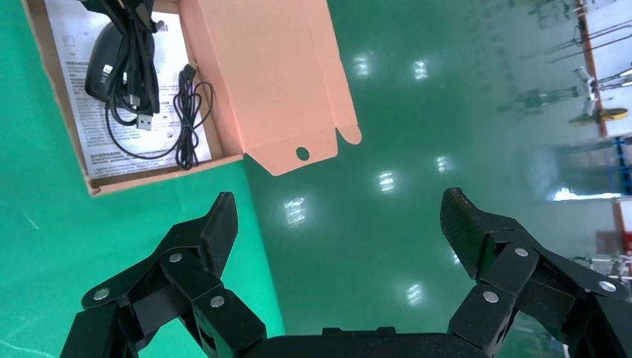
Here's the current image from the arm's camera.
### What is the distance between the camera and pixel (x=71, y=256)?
roughly 348 mm

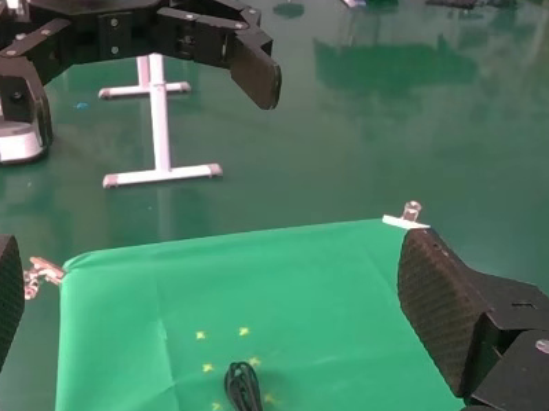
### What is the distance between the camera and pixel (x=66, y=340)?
roughly 775 mm

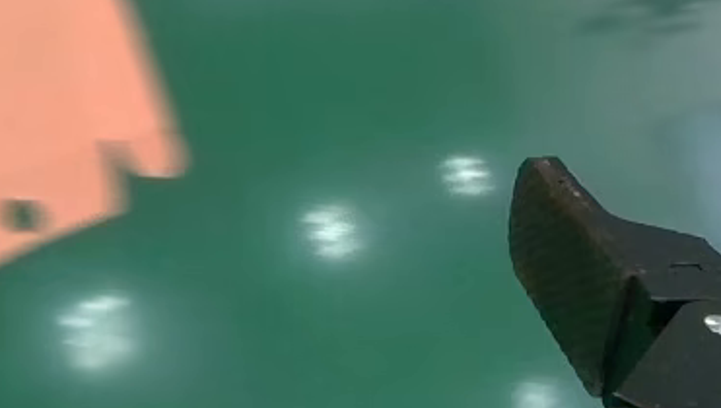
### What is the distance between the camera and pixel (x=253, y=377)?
roughly 729 mm

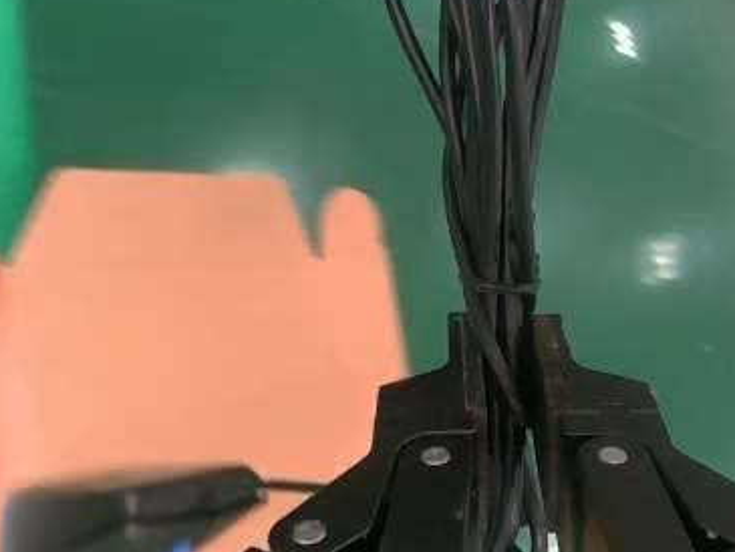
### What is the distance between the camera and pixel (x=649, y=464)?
roughly 108 mm

